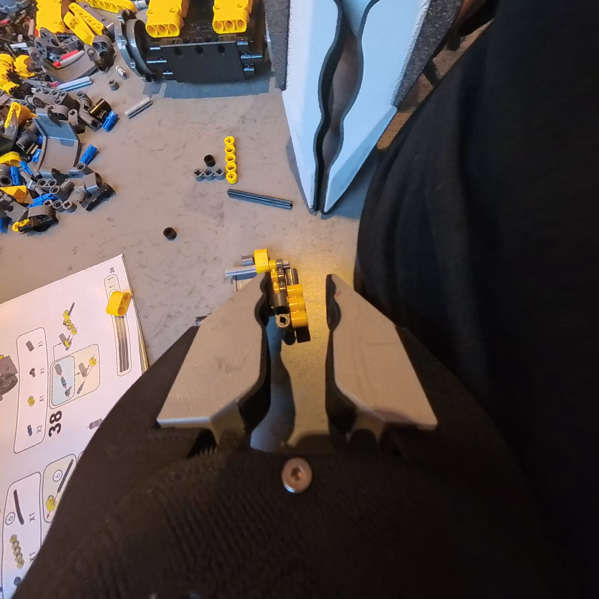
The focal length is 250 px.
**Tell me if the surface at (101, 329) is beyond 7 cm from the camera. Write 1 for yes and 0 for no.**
1

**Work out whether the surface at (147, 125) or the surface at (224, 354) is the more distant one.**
surface at (147, 125)

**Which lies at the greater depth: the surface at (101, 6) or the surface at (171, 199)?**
surface at (101, 6)

